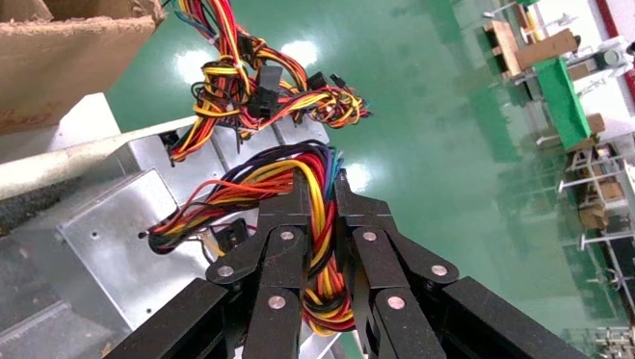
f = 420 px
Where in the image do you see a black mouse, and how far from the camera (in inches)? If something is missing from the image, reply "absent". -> absent
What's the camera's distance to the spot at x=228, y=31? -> 12.1 inches
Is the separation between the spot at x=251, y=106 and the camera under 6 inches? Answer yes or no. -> no
